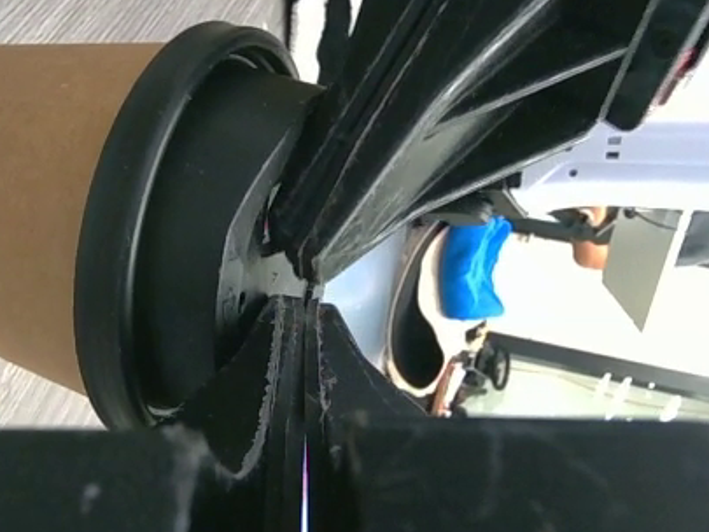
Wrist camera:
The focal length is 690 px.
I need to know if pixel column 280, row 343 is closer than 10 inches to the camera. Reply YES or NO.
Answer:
YES
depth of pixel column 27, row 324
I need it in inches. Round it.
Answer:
about 5 inches
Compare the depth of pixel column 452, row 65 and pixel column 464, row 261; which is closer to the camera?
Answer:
pixel column 452, row 65
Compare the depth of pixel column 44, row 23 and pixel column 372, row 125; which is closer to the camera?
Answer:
pixel column 372, row 125
